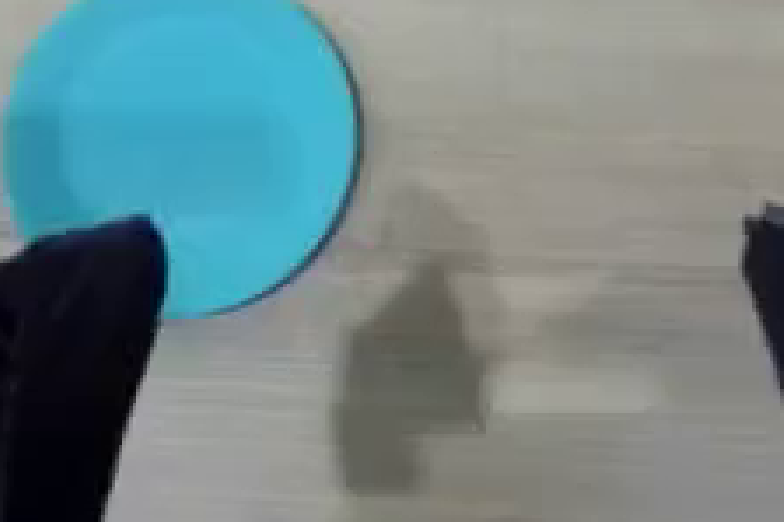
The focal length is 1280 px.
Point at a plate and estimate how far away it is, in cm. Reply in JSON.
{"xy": [187, 110], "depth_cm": 41.4}
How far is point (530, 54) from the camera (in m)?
0.418
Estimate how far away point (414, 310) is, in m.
0.405
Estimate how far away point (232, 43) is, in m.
0.416
